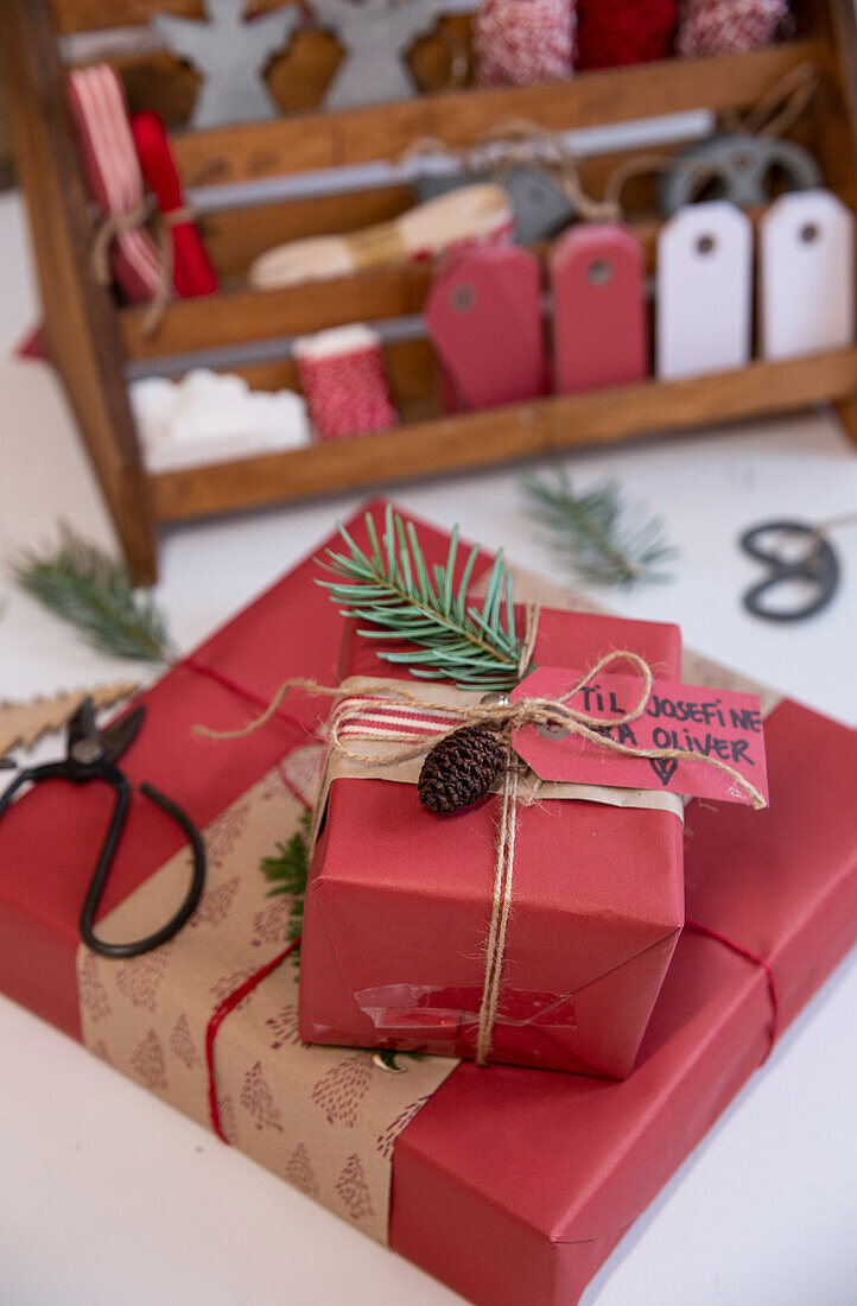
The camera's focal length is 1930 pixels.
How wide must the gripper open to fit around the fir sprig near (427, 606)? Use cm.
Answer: 4.3
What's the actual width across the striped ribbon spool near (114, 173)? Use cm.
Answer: 2.3
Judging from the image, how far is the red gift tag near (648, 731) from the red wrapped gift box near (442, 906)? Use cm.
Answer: 8.0
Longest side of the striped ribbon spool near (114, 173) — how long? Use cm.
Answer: 10.5
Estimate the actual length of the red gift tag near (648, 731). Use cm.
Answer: 7.4
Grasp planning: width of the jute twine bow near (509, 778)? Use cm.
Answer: 16.2
